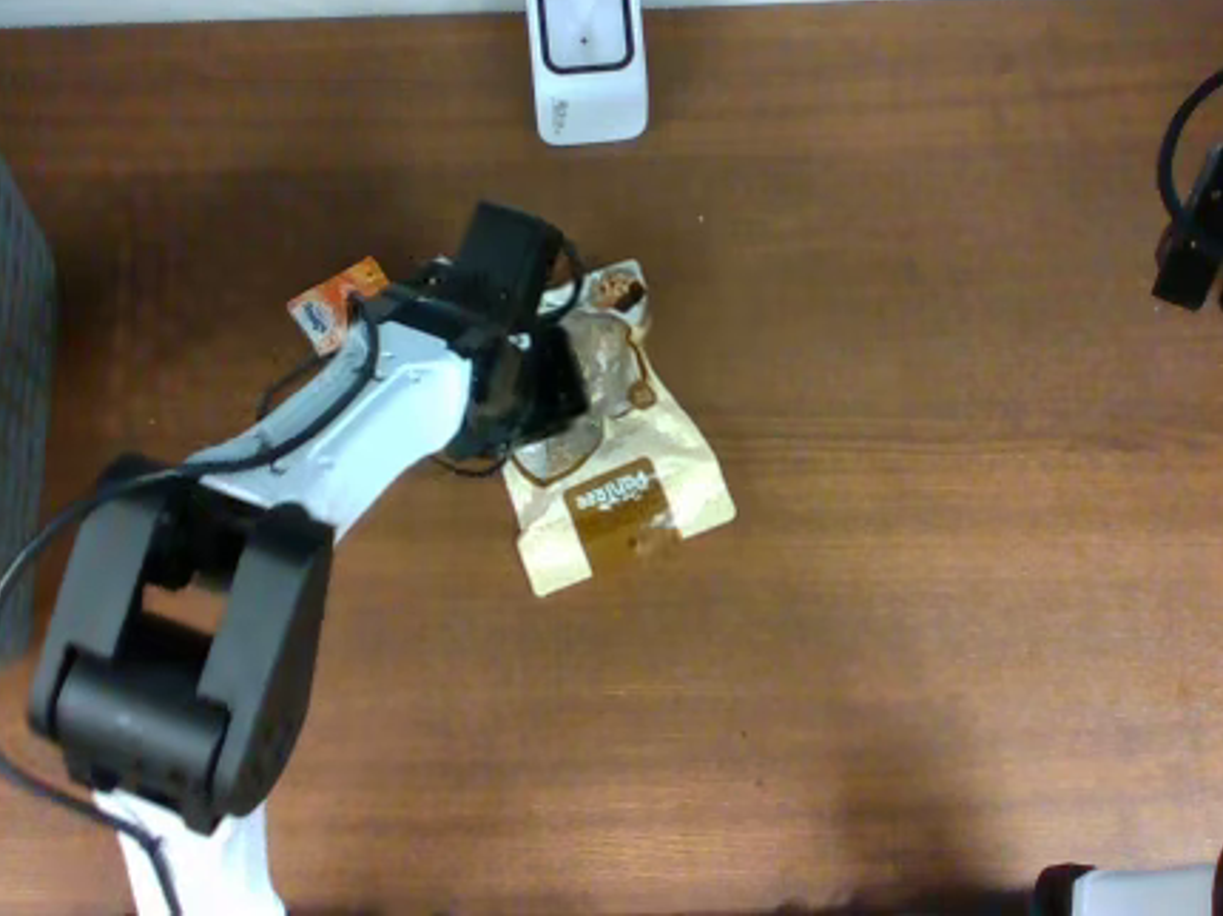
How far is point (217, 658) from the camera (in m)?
0.486
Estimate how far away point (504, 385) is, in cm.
71.5
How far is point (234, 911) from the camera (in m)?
0.621
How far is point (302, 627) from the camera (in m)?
0.497
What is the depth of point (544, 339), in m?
0.854
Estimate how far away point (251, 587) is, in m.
0.484
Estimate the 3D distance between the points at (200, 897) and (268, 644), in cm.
17.1
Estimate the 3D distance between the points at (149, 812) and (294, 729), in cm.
6.7
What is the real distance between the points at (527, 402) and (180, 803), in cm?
37.1
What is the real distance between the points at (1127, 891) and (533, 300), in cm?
44.2
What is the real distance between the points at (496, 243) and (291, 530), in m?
0.291
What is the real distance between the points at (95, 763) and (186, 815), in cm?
4.1
